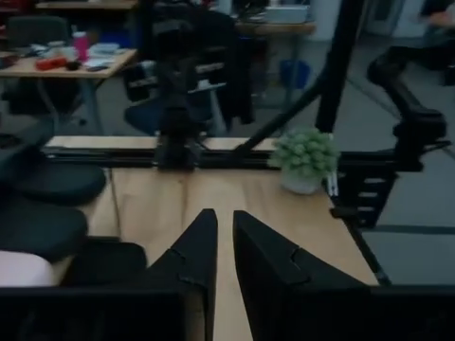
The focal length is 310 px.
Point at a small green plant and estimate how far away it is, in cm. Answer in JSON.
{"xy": [305, 152], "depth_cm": 66.0}
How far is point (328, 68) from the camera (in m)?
0.695
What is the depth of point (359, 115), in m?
3.252
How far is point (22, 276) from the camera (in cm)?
29.4
